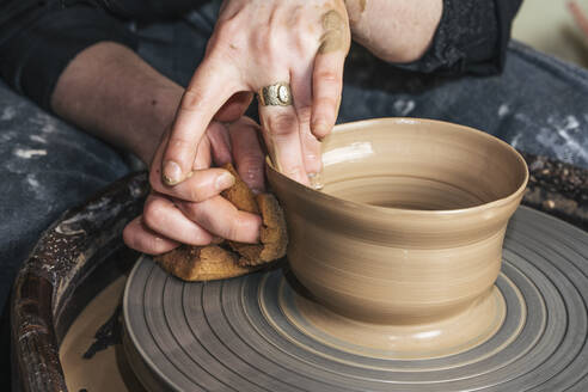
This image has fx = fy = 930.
For this photo, is the clay bowl at (404, 219) or the spot at (116, 212) closer to the camera?
The clay bowl at (404, 219)
What's the distance to the spot at (420, 319) from the camera position in centimeters?
60.0 cm
How far away does the spot at (277, 147) sit from the point where this was shot in centimeters?
64.2 cm
Guess how far the spot at (392, 289) is from the lens. Answer in centimeters.
58.5 cm
